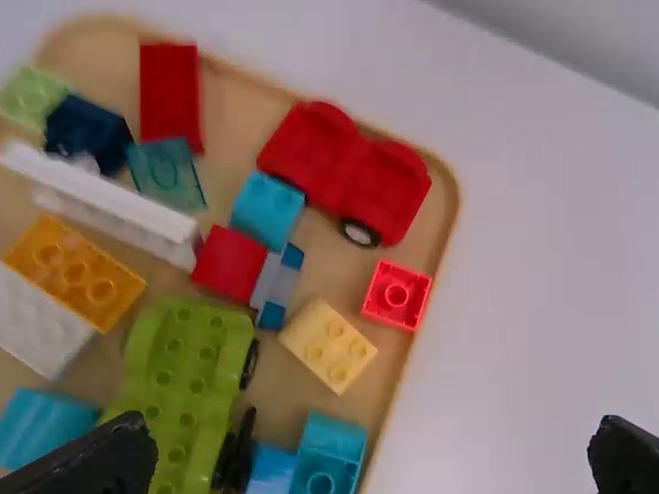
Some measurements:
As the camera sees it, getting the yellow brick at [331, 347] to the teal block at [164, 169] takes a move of 3.5 in left, 3.7 in up and 0.1 in forward.
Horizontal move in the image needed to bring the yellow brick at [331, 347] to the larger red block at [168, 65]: left.
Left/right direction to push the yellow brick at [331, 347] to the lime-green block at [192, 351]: left.
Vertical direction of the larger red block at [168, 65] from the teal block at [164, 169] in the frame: up
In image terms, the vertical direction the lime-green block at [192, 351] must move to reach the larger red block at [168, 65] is up.
